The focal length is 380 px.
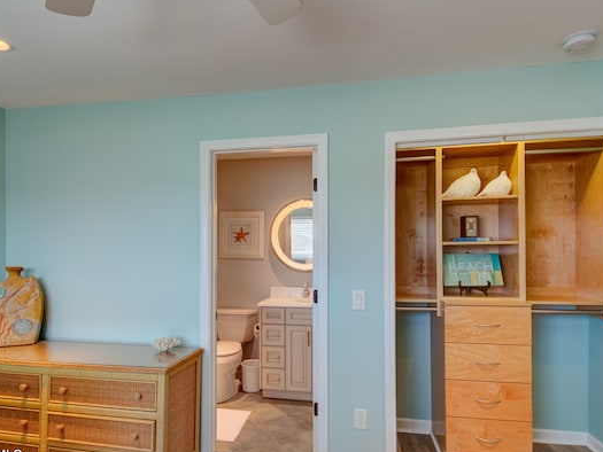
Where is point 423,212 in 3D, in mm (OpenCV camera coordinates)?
(921, -99, 2906)

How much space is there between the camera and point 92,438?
1.96m

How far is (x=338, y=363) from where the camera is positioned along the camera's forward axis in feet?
7.30

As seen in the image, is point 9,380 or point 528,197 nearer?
point 9,380

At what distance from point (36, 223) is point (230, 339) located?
1.98 m

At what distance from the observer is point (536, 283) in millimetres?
2754

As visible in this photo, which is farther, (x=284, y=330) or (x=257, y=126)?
(x=284, y=330)

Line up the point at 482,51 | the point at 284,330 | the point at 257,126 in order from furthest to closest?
the point at 284,330
the point at 257,126
the point at 482,51

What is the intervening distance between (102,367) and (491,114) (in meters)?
2.53

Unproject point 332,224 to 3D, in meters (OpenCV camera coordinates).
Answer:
(0.18, -0.01, 2.27)

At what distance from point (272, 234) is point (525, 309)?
7.53 ft

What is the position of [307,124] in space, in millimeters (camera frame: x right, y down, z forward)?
(32, -617, 2306)

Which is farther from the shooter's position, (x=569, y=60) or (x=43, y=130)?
(x=43, y=130)

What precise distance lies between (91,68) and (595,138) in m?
2.79

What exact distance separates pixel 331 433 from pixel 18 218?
100 inches

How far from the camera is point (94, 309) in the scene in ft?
8.16

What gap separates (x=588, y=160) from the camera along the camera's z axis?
256cm

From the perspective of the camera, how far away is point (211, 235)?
238cm

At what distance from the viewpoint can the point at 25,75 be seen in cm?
211

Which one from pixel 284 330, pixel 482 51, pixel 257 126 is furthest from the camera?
pixel 284 330

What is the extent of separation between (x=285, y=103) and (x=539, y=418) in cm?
276

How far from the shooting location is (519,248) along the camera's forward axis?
7.85 ft

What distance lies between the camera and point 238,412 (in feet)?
10.1
